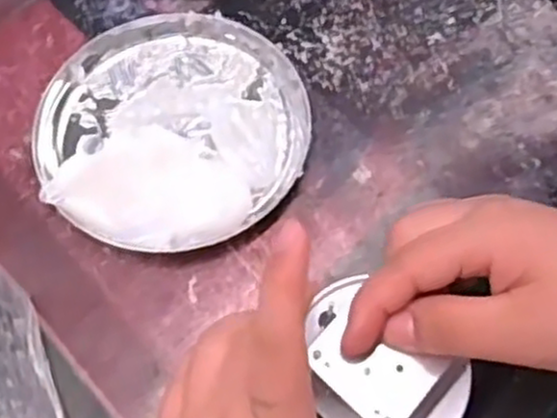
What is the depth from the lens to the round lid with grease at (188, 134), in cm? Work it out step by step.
Edges: (31, 132), (311, 132)
Actual span parallel to the image plane ≈ 13.6 cm
Apparent span = 311 − 31 = 280 px
Focal length ≈ 730 px
Depth = focal length × actual span ÷ apparent span = 730 × 13.6 ÷ 280 = 35.5 cm
